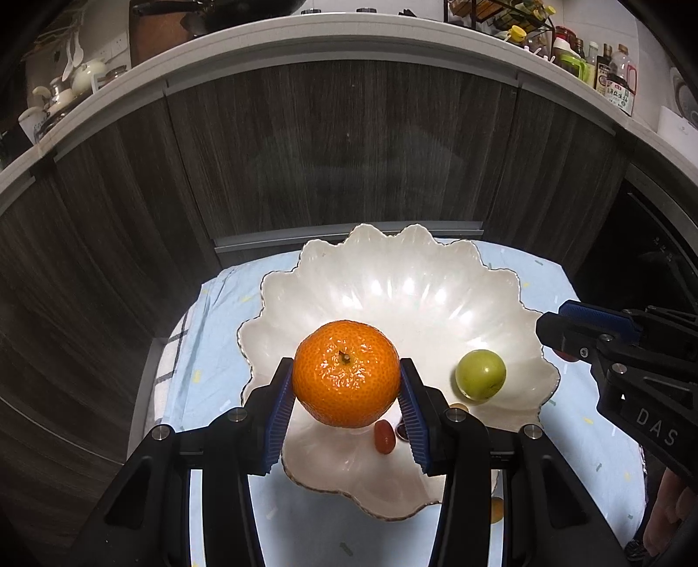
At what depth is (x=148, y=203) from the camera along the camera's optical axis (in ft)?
1.31

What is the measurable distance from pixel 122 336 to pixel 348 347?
0.82 m

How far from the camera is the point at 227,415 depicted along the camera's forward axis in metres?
0.07

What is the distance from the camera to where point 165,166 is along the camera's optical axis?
35.5 cm

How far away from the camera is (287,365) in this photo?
110 mm

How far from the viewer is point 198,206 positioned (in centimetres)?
43.0

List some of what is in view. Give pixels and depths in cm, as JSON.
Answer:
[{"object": "green plum", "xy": [481, 373], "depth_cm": 20.2}, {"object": "white scalloped bowl", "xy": [393, 278], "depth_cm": 30.3}, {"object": "red grape", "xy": [384, 434], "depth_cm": 19.6}, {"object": "large mandarin", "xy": [346, 373], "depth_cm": 9.4}]

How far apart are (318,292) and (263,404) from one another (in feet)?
0.66

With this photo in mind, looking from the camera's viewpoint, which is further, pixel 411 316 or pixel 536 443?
pixel 411 316

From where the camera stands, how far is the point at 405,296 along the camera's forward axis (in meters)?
0.30

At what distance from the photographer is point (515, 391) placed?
204 millimetres

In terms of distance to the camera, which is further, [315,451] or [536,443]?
[315,451]

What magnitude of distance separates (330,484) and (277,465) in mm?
71

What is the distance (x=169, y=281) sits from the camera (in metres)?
0.56

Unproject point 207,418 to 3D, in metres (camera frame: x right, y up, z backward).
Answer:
(-0.134, -0.118, -0.216)

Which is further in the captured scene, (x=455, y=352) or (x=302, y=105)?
(x=302, y=105)

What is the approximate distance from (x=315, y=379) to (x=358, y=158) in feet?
1.32

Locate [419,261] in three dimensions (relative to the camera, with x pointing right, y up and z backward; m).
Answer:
(0.085, 0.040, -0.298)
